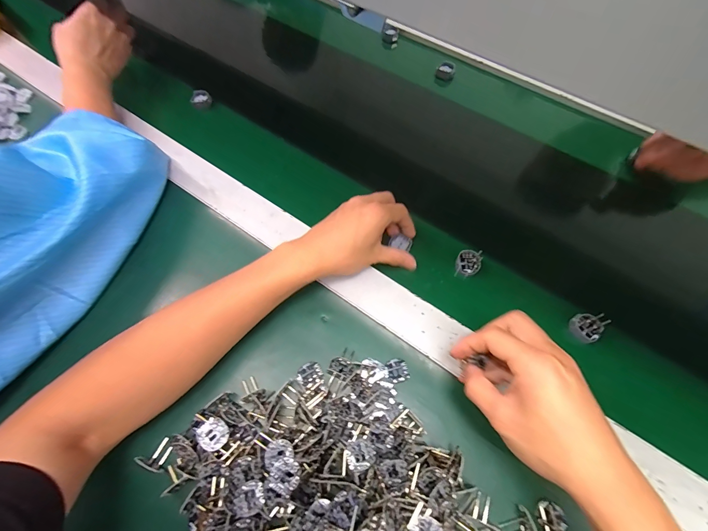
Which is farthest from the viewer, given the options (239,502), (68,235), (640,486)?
(68,235)

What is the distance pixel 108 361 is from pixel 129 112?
38.2 centimetres

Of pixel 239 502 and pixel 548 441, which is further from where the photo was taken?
pixel 239 502

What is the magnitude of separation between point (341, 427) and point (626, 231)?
2.260ft

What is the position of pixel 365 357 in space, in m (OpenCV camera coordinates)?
(0.011, 0.093, 0.333)

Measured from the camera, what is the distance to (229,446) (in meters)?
0.28

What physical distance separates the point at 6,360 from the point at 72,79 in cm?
34.5

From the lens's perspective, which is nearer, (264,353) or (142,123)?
(264,353)

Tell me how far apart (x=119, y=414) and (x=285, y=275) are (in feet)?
0.54

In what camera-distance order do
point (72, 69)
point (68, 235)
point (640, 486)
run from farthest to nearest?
point (72, 69) → point (68, 235) → point (640, 486)

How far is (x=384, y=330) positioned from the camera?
343 mm

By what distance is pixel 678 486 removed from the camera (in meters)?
0.28

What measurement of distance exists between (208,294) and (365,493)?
0.21m

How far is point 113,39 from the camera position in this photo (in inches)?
18.07

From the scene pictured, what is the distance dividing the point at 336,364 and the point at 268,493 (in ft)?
0.37

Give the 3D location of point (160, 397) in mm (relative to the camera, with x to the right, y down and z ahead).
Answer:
(-162, 111, 275)

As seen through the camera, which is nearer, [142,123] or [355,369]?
[355,369]

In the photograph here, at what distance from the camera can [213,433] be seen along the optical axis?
276 mm

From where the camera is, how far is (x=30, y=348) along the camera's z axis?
309 millimetres

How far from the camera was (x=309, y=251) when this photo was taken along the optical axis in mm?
319

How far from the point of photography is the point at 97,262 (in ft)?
1.12

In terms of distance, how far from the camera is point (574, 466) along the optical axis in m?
0.21

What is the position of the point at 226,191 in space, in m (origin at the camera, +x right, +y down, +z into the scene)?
(-0.162, -0.094, 0.418)
